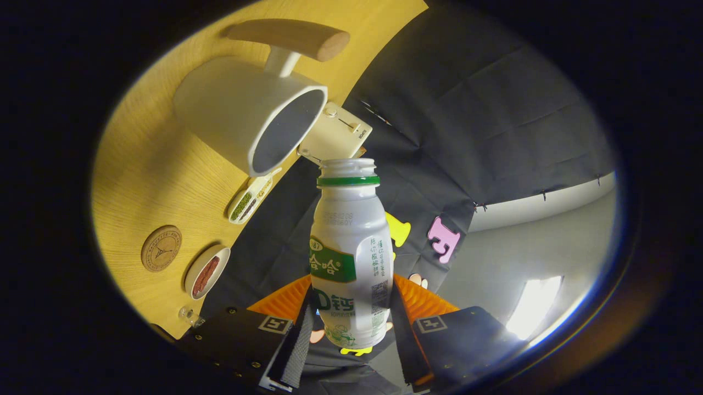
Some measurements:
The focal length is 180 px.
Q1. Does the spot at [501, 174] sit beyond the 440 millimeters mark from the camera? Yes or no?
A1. yes

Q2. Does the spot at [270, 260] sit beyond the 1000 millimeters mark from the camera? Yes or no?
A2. no

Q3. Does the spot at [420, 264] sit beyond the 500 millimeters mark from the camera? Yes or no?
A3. yes

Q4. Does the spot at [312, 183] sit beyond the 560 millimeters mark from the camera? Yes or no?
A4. yes

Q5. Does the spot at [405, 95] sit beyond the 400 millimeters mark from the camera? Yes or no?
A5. yes

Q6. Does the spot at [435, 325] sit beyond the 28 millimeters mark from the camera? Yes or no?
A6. yes

